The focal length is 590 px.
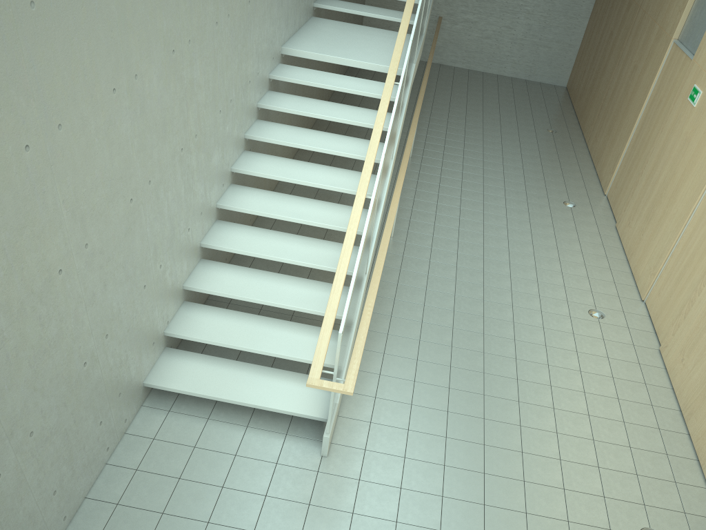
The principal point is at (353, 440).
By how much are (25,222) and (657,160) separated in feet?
24.0

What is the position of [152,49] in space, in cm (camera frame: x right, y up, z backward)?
(-129, 251, -377)

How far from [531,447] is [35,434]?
3688mm

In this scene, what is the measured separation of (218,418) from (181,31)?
9.12 ft

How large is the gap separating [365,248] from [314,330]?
0.89 meters

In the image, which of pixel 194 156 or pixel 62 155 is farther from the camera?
pixel 194 156

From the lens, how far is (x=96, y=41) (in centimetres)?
315

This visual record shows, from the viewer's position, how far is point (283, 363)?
5319mm

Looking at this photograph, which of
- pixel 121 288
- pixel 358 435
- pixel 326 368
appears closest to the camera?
pixel 121 288

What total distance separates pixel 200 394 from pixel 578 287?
4.72m

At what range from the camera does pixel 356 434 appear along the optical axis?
481 centimetres

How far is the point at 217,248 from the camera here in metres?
5.37

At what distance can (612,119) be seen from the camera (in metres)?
9.31

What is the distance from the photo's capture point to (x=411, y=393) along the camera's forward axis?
5.25 metres

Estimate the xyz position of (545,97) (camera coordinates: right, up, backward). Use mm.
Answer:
(4049, 7197, -12306)

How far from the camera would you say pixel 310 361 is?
16.0ft

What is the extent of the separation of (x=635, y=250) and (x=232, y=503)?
20.1 feet

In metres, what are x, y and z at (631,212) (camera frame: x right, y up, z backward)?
(3.68, 3.01, -7.73)

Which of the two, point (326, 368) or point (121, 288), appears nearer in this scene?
point (121, 288)

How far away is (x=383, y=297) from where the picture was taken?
6.27 meters

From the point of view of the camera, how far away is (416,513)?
4321 mm

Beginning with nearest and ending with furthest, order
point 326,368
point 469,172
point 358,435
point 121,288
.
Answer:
point 121,288 < point 358,435 < point 326,368 < point 469,172

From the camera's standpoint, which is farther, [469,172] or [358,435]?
[469,172]
